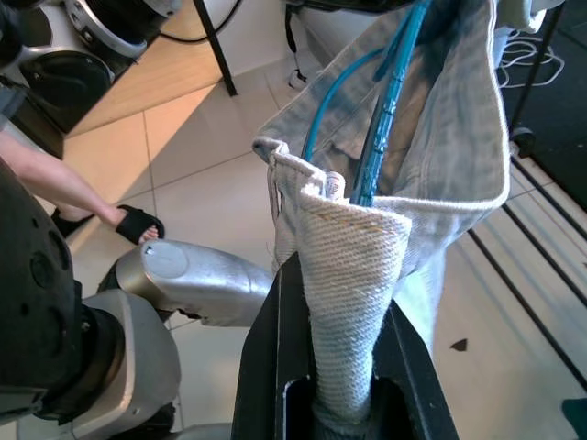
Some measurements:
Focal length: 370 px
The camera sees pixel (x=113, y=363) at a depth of 0.30 meters.
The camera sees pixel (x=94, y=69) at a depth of 0.32 meters.
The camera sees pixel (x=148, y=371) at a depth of 0.33 meters.
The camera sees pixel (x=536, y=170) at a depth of 1.03 meters.
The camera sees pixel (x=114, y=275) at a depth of 0.43 meters.
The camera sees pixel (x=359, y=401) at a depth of 0.06 meters.
